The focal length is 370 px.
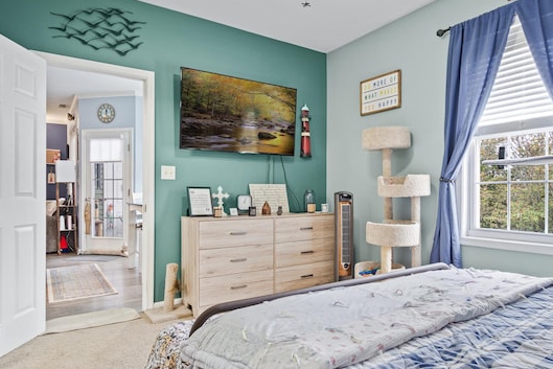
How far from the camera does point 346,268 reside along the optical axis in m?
3.62

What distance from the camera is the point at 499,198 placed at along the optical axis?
2.78m

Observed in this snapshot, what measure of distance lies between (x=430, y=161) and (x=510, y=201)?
0.70 meters

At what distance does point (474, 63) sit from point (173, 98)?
8.48 feet

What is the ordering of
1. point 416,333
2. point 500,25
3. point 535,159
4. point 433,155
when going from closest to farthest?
point 416,333
point 535,159
point 500,25
point 433,155

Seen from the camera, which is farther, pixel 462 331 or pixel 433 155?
pixel 433 155

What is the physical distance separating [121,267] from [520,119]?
5083mm

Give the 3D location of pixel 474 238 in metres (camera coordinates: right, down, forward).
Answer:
(1.55, 0.43, 2.81)

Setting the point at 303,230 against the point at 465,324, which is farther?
the point at 303,230

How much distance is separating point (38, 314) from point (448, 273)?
9.32 feet

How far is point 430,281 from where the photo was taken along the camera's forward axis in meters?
1.62

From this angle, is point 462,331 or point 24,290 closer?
point 462,331

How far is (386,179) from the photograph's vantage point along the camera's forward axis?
3.15 metres

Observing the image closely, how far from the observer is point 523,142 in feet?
8.58

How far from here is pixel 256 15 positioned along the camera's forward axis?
3.48 metres

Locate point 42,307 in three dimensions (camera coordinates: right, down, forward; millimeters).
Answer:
(-1756, 927, 2824)

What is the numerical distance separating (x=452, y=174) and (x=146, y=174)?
2.60m

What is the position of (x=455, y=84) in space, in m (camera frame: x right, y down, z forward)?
(1.43, -0.80, 2.87)

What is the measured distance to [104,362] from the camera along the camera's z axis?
2354 mm

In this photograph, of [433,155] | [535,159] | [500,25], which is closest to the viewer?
[535,159]

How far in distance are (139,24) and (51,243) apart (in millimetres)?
4963

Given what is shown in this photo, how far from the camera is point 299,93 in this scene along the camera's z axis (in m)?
4.22

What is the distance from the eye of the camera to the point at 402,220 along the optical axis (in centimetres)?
341
